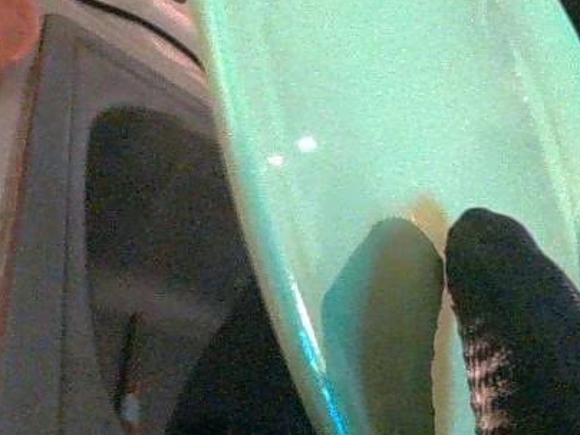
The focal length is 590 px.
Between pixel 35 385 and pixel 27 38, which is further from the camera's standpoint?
pixel 27 38

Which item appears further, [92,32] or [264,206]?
[92,32]

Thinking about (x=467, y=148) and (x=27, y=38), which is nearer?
(x=467, y=148)

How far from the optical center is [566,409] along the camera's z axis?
0.187ft

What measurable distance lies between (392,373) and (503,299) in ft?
0.071

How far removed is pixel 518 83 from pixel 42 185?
0.671 ft

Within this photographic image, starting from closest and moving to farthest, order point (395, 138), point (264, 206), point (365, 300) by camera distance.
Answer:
point (264, 206), point (365, 300), point (395, 138)

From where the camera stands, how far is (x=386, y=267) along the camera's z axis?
0.301 feet

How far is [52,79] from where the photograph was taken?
339 mm

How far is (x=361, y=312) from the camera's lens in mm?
82

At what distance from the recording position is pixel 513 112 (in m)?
0.176

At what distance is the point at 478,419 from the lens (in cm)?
6.8

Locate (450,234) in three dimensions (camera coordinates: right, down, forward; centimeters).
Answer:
(2.5, 0.3, 8.9)

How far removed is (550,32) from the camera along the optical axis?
0.631 ft

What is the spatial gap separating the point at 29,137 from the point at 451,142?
0.733 ft

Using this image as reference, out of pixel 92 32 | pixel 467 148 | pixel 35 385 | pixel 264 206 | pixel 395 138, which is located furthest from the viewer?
pixel 92 32

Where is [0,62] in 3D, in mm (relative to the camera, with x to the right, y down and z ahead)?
(-142, -76, 295)

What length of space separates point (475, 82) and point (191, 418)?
12.8cm

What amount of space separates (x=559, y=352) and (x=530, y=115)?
14.3cm

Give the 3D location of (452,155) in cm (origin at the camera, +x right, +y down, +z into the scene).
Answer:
(3.8, -1.4, 13.4)

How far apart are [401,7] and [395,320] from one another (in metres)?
0.076

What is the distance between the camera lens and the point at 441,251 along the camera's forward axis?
0.364 ft

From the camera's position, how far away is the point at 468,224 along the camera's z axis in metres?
0.087
